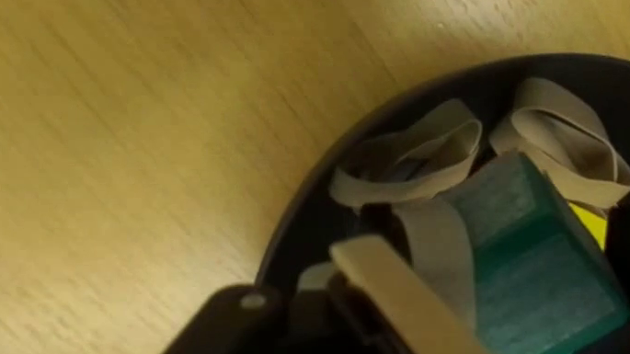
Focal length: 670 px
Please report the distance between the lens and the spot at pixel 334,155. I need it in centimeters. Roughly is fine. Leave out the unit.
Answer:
23
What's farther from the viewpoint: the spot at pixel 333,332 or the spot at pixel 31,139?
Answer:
spot at pixel 31,139
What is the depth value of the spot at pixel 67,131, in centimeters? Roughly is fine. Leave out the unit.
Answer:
24
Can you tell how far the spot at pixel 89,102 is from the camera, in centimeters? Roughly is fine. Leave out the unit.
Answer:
24
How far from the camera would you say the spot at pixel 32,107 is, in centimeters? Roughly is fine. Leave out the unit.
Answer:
24
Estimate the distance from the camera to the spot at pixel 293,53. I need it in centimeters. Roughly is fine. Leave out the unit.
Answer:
24
